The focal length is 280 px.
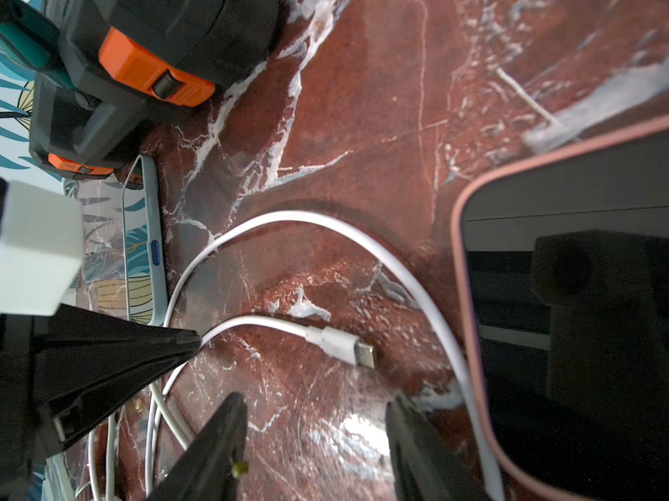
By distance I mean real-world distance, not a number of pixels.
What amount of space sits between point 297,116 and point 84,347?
0.148 m

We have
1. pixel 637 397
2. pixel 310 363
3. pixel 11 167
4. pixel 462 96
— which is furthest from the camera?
pixel 11 167

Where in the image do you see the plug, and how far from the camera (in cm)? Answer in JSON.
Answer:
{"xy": [349, 344], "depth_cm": 11.0}

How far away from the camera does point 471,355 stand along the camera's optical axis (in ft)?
0.262

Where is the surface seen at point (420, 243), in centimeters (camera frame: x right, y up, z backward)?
(2.9, 0.2, -9.9)

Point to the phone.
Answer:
(143,243)

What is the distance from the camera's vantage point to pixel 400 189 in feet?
0.343

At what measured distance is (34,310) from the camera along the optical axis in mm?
85

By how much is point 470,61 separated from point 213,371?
0.637 feet

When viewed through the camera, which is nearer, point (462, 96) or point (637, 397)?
point (637, 397)

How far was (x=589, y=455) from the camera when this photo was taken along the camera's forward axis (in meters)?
0.065

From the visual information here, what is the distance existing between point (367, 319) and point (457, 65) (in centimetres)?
8.7

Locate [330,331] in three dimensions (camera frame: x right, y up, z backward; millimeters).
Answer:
(-2, -31, -117)

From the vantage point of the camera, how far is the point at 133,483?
0.246 m

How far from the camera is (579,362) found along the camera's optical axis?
0.220 feet

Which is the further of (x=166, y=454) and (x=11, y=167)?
(x=11, y=167)

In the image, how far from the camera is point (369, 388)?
10.8 cm

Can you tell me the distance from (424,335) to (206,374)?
0.150m

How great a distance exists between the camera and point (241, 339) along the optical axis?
15.9cm
